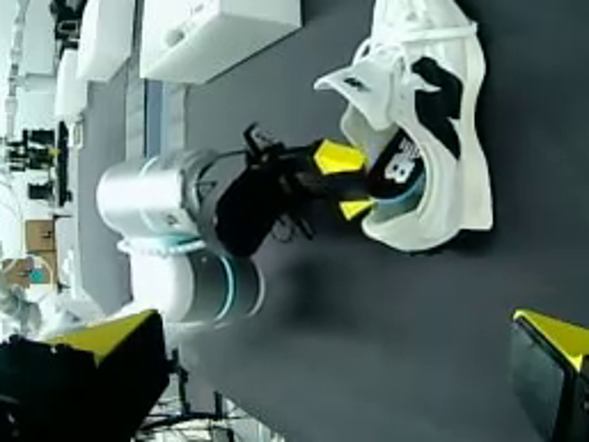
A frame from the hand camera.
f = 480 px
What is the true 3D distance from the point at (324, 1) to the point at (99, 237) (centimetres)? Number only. 167.6
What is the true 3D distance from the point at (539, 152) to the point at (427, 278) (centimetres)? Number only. 19.0
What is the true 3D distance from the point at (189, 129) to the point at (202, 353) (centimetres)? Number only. 51.3
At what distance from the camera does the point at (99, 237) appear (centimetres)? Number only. 199.1
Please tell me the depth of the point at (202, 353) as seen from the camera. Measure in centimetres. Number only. 107.5
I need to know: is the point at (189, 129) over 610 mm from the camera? Yes
